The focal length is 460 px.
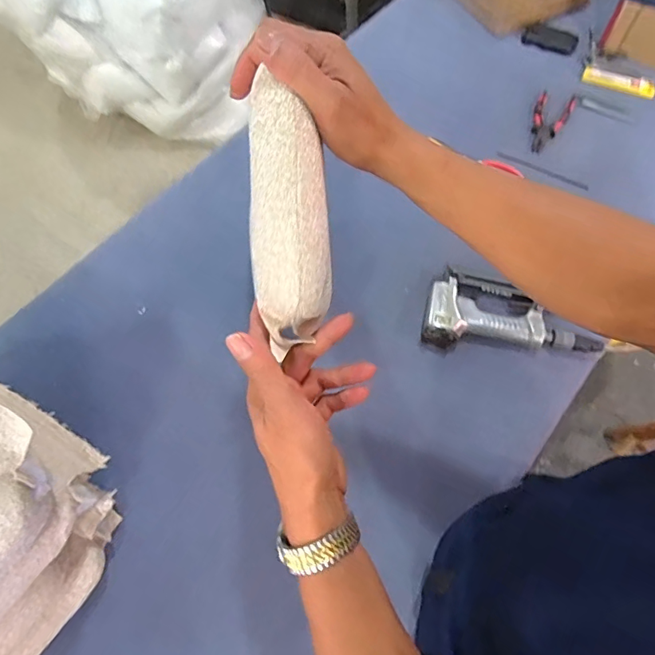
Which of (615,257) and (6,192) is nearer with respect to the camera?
(615,257)

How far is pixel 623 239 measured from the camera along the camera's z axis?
308mm

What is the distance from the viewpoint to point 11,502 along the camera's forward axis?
0.354 meters

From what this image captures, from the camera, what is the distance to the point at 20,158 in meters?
2.127

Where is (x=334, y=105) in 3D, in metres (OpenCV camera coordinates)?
(0.005, -0.144, 0.296)

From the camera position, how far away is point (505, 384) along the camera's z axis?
0.662 meters

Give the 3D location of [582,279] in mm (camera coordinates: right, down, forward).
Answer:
(178, -34, 319)

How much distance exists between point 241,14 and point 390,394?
1707 millimetres

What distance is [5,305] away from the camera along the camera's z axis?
1.650 metres

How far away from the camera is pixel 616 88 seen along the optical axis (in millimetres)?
903

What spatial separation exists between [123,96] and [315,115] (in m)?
1.746

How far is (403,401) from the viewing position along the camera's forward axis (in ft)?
2.176

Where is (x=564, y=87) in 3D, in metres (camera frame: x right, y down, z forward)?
(0.474, -0.481, 0.915)

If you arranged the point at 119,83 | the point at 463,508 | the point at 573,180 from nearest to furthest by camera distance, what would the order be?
the point at 463,508 < the point at 573,180 < the point at 119,83

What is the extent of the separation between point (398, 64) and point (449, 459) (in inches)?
31.99

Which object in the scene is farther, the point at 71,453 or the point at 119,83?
the point at 119,83

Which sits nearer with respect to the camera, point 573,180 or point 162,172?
point 573,180

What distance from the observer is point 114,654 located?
1.825 ft

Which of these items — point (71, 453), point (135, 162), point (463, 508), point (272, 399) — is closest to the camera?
point (272, 399)

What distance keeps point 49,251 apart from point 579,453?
6.462ft

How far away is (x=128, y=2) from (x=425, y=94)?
1.163 m

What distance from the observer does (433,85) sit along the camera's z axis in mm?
937

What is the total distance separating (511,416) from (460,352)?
0.113 meters
